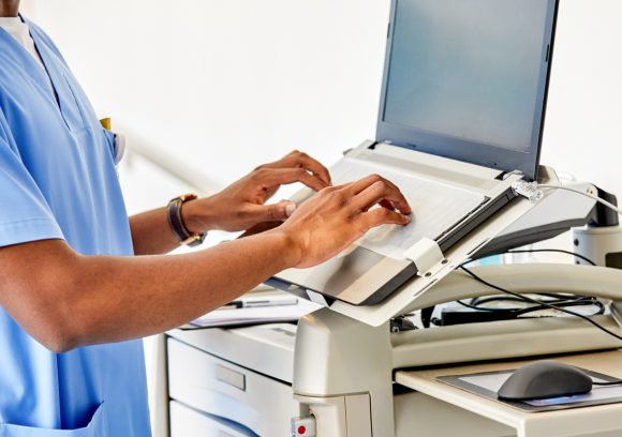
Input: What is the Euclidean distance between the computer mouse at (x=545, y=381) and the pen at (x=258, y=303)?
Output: About 3 feet, straight-line.
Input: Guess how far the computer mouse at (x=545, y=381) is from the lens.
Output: Around 7 feet.
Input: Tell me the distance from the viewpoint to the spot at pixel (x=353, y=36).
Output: It's 12 feet away.
